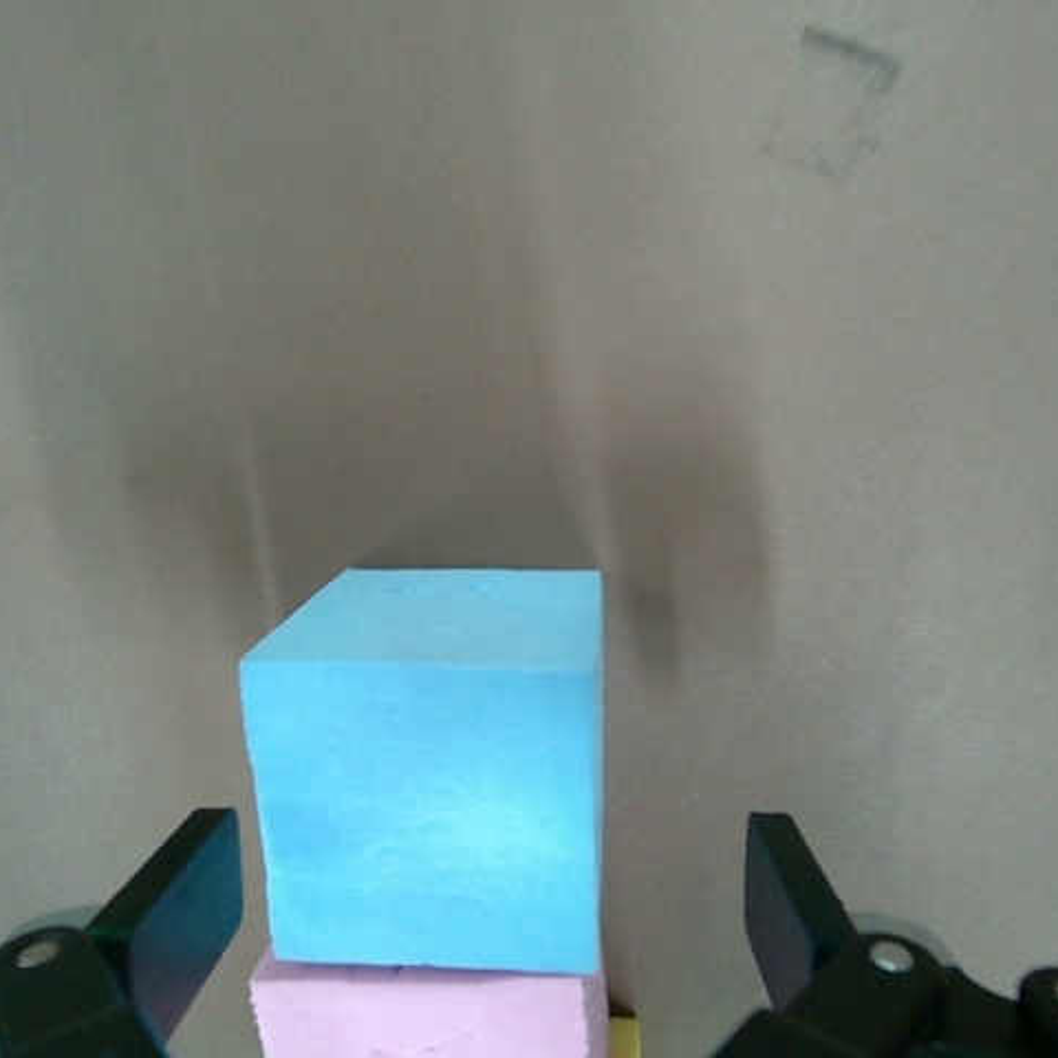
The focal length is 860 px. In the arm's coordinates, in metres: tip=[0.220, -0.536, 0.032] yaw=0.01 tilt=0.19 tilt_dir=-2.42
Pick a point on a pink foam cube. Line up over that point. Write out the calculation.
Pink foam cube: at (430, 1021)
Where the gripper would land: (493, 861)
Error right in the picture ~ -0.009 m
Error up in the picture ~ -0.024 m
Picture right, in the arm's axes = (cos(yaw), sin(yaw)) = (cos(0.01), sin(0.01)) = (1.000, 0.010)
Picture up, in the arm's axes = (-sin(yaw), cos(yaw)) = (-0.010, 1.000)
Move = error right * picture right + error up * picture up = -0.009 * (1.000, 0.010) + (-0.024) * (-0.010, 1.000) = (-0.009, -0.024) m
New position = tip + move = (0.220, -0.536) + (-0.009, -0.024) = (0.211, -0.560) m
Distance to move = sqrt((-0.009)**2 + (-0.024)**2) = 0.026 m
Lined up to begin with (within 0.02 m)? 0.026 >= 0.02, so no
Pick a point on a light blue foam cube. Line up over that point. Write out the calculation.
Light blue foam cube: at (430, 794)
Where the gripper would land: (493, 861)
Error right in the picture ~ -0.007 m
Error up in the picture ~ 0.022 m
Picture right, in the arm's axes = (cos(yaw), sin(yaw)) = (cos(0.01), sin(0.01)) = (1.000, 0.010)
Picture up, in the arm's axes = (-sin(yaw), cos(yaw)) = (-0.010, 1.000)
Move = error right * picture right + error up * picture up = -0.007 * (1.000, 0.010) + 0.022 * (-0.010, 1.000) = (-0.007, 0.022) m
New position = tip + move = (0.220, -0.536) + (-0.007, 0.022) = (0.213, -0.514) m
Distance to move = sqrt((-0.007)**2 + 0.022**2) = 0.023 m
Lined up to begin with (within 0.02 m)? 0.023 >= 0.02, so no
